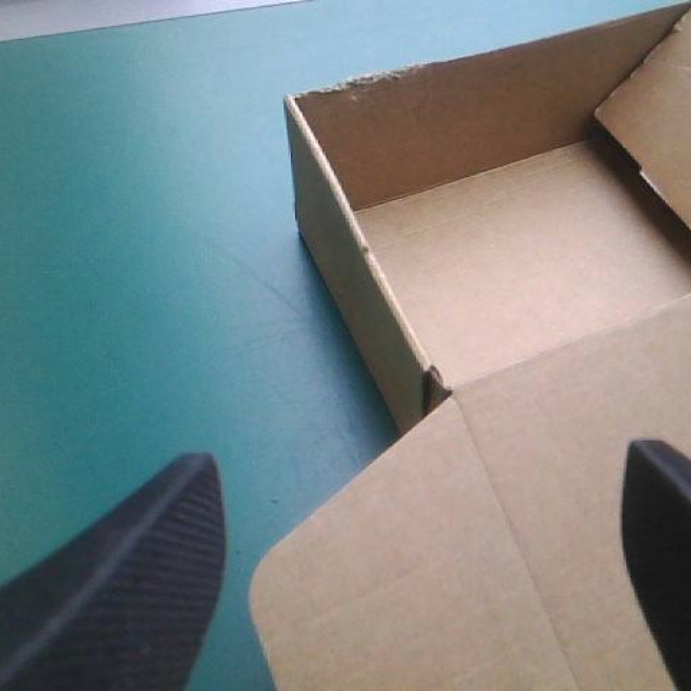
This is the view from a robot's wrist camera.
the box located at (x=488, y=223) distance from fingertips (m) = 0.357
